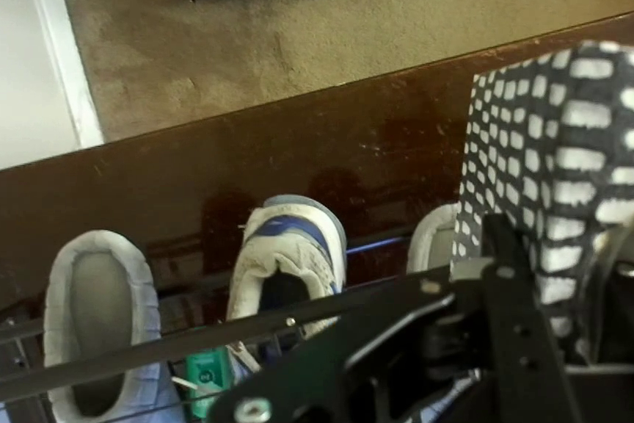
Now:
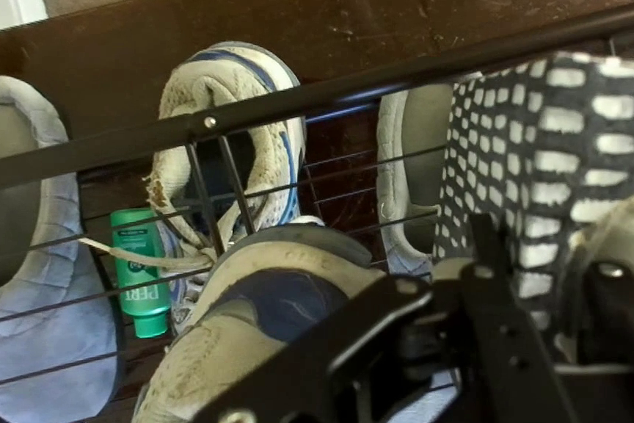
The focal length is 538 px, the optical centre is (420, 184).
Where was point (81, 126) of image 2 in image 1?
[143, 231]
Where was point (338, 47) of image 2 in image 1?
[367, 161]
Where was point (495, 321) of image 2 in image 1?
on the gripper
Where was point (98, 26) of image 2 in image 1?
[160, 147]
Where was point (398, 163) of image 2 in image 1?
hidden
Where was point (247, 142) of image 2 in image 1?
[304, 291]
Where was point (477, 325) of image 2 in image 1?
on the gripper
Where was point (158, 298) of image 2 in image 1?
hidden
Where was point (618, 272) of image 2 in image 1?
on the gripper
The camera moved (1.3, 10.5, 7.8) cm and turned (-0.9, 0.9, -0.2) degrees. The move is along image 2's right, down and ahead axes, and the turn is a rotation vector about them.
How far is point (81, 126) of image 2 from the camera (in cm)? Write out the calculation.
In image 1: (143, 231)
Lens distortion: small
With the camera's turn undone = (143, 231) rotated by (0.9, -0.9, 0.2) degrees = (132, 222)
Disparity in y = 222 - 126 = 96 px
Pixels from centre = 222 - 184 = 38 px
Depth = (focal length * move down - pixels from centre * move ahead) / disparity = (538 * 10.5 - 38 * 7.8) / 96 = (5649 - 296.4) / 96 = 5352.6 / 96 = 55.8 cm
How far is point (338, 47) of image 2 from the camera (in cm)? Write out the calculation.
In image 1: (367, 161)
Lens distortion: small
With the camera's turn undone = (367, 161) rotated by (0.9, -0.9, 0.2) degrees = (359, 152)
Disparity in y = 152 - 47 = 105 px
Pixels from centre = 152 - 184 = -32 px
Depth = (focal length * move down - pixels from centre * move ahead) / disparity = (538 * 10.5 - (-32) * 7.8) / 105 = (5649 - (-249.6)) / 105 = 5898.6 / 105 = 56.2 cm
